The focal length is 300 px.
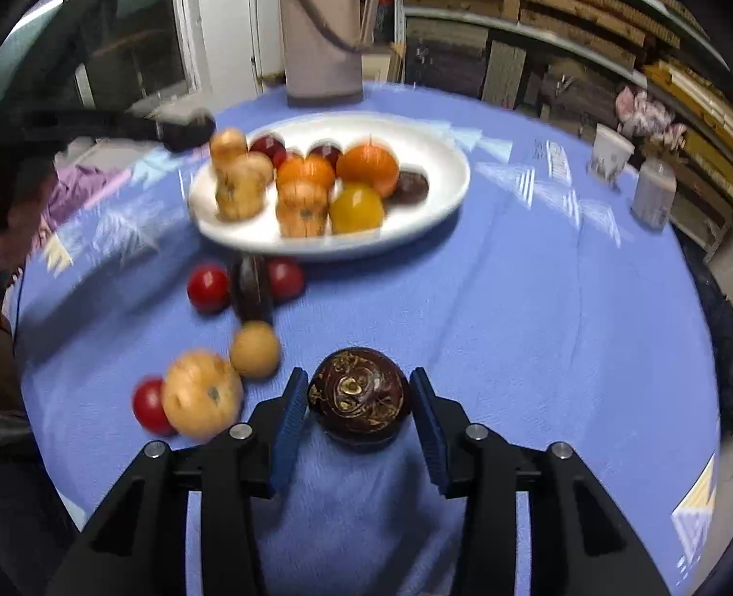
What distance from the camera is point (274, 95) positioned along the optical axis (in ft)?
1.835

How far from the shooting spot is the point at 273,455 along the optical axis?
0.220 ft

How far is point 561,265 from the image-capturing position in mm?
208

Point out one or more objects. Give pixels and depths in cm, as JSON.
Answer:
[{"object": "blue tablecloth", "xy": [529, 333], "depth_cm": 16.9}]

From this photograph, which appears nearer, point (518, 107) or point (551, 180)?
point (551, 180)

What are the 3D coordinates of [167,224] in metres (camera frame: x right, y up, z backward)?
(-0.203, 0.077, -0.245)

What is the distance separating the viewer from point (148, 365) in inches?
5.90

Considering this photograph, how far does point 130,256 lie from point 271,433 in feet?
0.851

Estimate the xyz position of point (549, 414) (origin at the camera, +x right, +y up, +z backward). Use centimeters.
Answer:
(10.4, -6.5, -13.4)

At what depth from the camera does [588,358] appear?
0.154 meters

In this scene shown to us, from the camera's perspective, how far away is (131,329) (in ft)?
0.545

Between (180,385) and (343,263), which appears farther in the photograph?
(343,263)

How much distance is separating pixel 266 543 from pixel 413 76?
160.8 centimetres

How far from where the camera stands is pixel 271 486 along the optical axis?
5.9 centimetres

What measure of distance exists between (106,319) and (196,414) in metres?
0.154

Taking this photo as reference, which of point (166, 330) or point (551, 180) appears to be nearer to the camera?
point (166, 330)

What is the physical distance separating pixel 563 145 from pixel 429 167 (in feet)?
1.241

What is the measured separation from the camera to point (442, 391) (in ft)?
0.483
